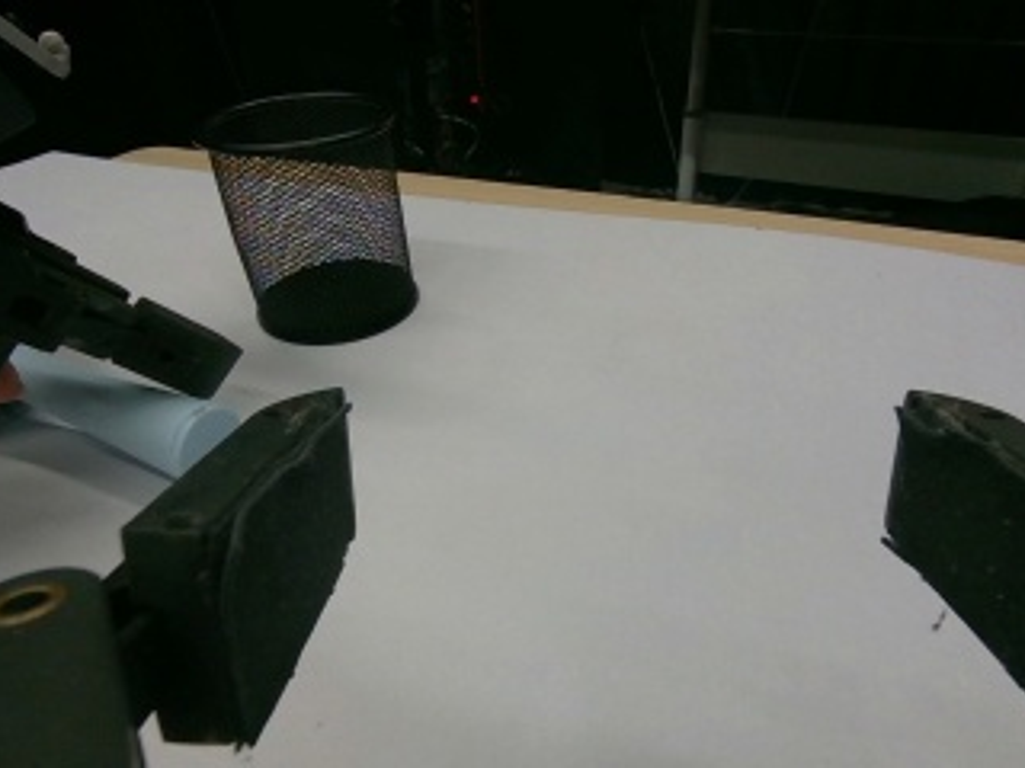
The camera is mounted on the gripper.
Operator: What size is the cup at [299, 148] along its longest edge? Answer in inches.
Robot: 4.9in
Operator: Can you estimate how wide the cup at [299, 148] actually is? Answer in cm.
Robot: 7.6cm
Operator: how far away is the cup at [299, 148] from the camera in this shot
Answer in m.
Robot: 0.284m
